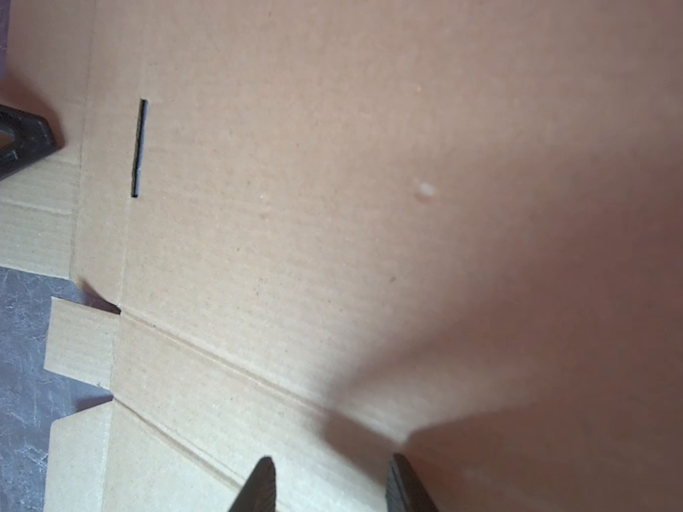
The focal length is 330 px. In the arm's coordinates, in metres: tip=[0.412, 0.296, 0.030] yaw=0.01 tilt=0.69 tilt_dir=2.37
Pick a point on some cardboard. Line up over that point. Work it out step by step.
Cardboard: at (436, 245)
Where the gripper would land: (345, 455)
Gap right in the picture: about 0.029 m
Gap up in the picture: about 0.061 m
Picture right, in the arm's axes = (cos(yaw), sin(yaw)) = (cos(0.01), sin(0.01)) = (1.000, 0.010)
Picture up, in the arm's axes = (-sin(yaw), cos(yaw)) = (-0.010, 1.000)
Move = gap right * picture right + gap up * picture up = 0.029 * (1.000, 0.010) + 0.061 * (-0.010, 1.000) = (0.028, 0.061) m
New position = tip + move = (0.412, 0.296) + (0.028, 0.061) = (0.440, 0.357) m
Length of the move = sqrt(0.028^2 + 0.061^2) = 0.067 m
Lined up before moving (within 0.02 m)? 0.067 >= 0.02, so no
